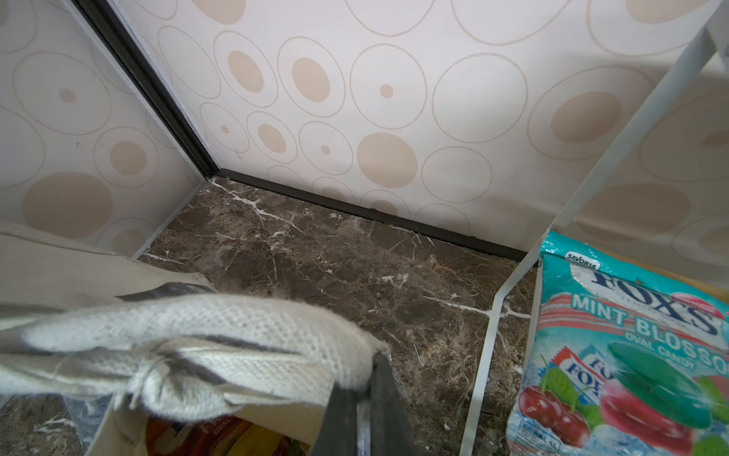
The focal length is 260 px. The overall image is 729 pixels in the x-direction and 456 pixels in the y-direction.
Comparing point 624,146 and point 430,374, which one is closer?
point 624,146

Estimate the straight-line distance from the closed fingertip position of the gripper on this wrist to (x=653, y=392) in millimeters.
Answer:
183

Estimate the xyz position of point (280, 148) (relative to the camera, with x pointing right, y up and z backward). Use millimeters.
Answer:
(-160, 140, -488)

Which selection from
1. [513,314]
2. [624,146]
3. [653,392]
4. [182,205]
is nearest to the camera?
[653,392]

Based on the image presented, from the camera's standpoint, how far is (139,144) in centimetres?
48.3

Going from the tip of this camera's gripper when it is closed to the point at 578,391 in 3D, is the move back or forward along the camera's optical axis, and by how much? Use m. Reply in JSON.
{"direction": "forward", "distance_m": 0.059}

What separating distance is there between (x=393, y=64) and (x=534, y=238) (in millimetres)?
335

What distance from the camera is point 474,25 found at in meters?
0.25

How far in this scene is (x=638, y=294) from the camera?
18.2 centimetres

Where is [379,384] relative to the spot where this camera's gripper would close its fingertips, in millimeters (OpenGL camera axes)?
(6, 6, 18)

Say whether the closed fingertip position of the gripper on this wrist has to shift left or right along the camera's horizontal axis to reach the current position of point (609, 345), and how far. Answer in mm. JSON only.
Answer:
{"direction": "right", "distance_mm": 159}

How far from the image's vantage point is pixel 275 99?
40.7 cm

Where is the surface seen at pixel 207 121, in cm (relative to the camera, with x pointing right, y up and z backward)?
(-31.3, 19.5, -50.8)

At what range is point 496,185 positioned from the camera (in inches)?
14.83

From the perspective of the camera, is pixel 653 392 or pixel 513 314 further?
pixel 513 314

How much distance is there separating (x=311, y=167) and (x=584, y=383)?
0.46 meters

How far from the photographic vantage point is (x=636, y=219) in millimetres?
335

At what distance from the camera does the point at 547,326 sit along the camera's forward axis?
17.9 centimetres

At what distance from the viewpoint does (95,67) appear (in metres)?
0.40

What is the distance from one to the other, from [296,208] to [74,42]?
0.39 m

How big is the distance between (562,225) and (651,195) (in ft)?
0.57

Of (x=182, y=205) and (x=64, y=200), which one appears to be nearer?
(x=64, y=200)

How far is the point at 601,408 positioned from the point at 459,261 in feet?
0.90

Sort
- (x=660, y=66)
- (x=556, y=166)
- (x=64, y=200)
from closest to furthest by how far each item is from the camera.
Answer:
(x=660, y=66), (x=556, y=166), (x=64, y=200)

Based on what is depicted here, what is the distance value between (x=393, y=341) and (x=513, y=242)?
0.863ft

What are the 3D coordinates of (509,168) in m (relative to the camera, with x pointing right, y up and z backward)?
(0.201, 0.075, -0.350)

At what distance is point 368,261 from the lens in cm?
43.0
